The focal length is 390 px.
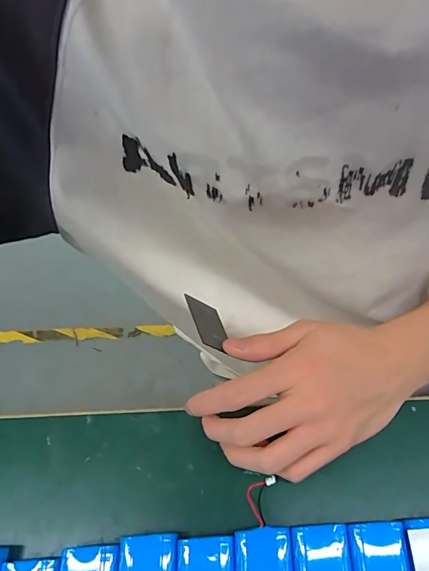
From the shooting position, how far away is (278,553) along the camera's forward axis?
218mm

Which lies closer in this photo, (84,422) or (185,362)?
(84,422)

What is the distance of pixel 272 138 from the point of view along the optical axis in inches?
8.75

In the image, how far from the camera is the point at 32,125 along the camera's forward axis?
255mm

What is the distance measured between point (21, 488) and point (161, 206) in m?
0.23

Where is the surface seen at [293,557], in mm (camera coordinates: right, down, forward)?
(49, 172, 216)

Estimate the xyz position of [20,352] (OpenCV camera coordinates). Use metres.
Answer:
(-0.524, 0.197, 1.128)

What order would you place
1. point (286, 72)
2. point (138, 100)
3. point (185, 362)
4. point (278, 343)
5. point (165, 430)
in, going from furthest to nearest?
point (185, 362) → point (165, 430) → point (278, 343) → point (138, 100) → point (286, 72)

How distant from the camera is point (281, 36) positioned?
0.19 meters

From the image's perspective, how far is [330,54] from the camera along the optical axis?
0.617 ft

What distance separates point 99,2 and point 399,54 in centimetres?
12.9

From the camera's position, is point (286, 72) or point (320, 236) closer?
point (286, 72)

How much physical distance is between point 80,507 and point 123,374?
32.62 inches

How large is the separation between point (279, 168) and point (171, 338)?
3.005 ft

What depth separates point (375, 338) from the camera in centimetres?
26.6

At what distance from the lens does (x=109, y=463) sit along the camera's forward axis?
0.908 feet

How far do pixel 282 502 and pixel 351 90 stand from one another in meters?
0.24

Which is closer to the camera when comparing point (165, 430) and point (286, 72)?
point (286, 72)

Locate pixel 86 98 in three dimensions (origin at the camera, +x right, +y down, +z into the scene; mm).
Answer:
(-65, -93, 242)

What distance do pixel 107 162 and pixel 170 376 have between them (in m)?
0.83

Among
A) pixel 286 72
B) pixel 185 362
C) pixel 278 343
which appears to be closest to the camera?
pixel 286 72

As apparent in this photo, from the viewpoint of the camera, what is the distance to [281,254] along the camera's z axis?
291 millimetres

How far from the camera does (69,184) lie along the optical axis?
279mm
